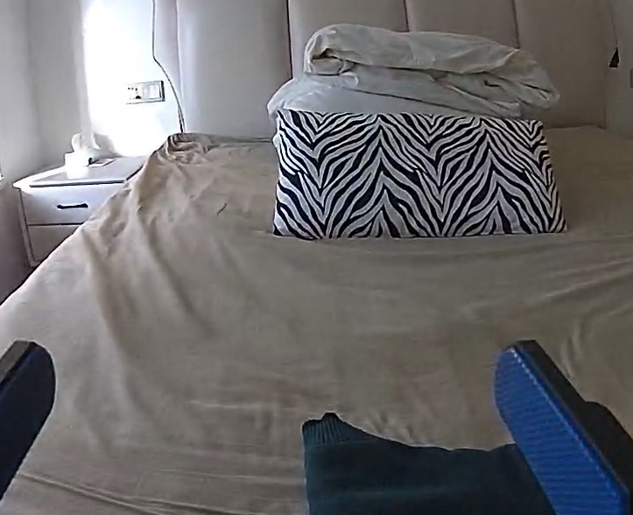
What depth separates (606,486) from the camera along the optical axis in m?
0.069

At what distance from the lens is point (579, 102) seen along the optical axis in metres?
2.171

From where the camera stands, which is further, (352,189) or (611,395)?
(352,189)

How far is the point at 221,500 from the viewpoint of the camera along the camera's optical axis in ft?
1.398

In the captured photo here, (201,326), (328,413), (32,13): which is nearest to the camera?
(328,413)

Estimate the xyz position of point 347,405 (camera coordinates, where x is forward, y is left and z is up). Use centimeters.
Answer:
(56.8, -3.5, -16.2)

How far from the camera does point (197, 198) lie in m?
1.343

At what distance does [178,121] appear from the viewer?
7.656ft

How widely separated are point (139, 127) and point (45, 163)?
0.559 meters

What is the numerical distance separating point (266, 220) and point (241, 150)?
2.738ft

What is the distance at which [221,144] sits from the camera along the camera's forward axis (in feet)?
6.848

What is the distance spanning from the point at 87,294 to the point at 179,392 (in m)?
0.325

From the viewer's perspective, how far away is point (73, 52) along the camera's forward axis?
7.241ft

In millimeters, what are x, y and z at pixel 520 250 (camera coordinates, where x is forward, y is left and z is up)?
(944, -378, 4)

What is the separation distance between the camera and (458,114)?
4.012 ft

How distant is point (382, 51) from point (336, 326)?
0.775m

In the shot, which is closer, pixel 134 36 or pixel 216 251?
pixel 216 251

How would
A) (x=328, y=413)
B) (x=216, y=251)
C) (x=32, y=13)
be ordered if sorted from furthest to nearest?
(x=32, y=13), (x=216, y=251), (x=328, y=413)

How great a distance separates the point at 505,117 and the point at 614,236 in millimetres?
417

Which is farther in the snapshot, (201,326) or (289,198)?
(289,198)

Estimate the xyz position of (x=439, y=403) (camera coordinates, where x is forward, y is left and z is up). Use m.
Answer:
(0.563, -0.136, -0.161)

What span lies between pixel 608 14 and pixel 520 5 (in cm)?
45.9

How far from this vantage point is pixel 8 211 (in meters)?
2.031
